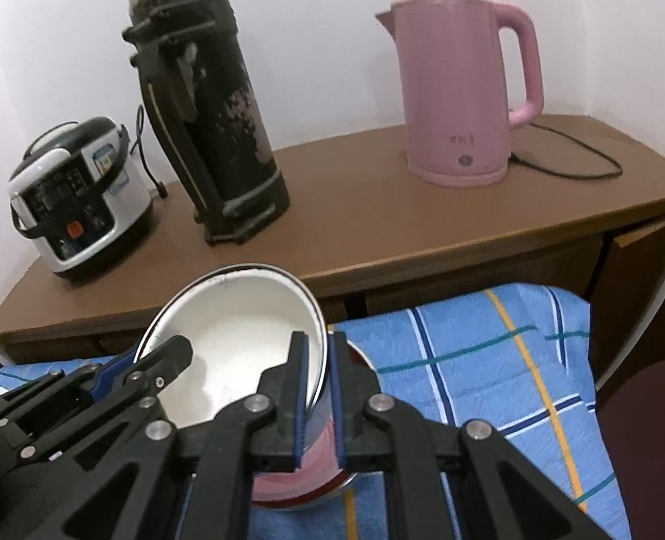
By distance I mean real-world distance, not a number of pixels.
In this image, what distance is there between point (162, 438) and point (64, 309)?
42.0cm

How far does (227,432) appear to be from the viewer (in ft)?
0.21

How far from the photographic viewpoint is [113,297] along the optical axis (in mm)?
319

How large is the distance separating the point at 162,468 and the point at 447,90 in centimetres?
37.8

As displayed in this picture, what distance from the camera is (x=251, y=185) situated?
0.33 metres

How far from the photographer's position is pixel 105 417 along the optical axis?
8.3 centimetres

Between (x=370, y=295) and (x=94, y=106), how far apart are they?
26.48 inches

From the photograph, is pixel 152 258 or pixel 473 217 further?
pixel 152 258

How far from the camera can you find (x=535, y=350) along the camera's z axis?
221 mm

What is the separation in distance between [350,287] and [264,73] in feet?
1.47

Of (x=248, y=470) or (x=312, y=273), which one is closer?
(x=248, y=470)

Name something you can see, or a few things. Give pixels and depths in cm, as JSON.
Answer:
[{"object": "white bowl", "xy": [231, 348], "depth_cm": 16.6}, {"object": "pink bowl", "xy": [297, 487], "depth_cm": 13.2}]

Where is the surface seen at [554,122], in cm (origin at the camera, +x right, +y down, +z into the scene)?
(47.8, -30.6, 49.8)

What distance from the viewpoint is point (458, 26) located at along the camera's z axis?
242mm

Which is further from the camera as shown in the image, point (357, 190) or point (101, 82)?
point (101, 82)

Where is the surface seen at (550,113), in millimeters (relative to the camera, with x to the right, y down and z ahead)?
(524, -364, 552)

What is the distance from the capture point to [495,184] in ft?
1.12

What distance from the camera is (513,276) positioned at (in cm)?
30.3
